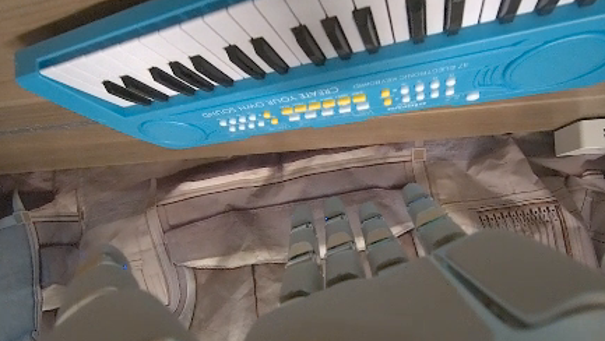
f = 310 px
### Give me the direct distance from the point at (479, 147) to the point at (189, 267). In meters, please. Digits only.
0.655

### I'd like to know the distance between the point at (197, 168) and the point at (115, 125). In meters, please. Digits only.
0.368

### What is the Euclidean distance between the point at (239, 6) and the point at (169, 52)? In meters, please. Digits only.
0.069

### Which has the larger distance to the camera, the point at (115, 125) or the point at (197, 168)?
point at (197, 168)

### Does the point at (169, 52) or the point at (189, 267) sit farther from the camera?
point at (189, 267)

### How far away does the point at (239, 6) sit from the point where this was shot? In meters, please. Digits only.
0.187

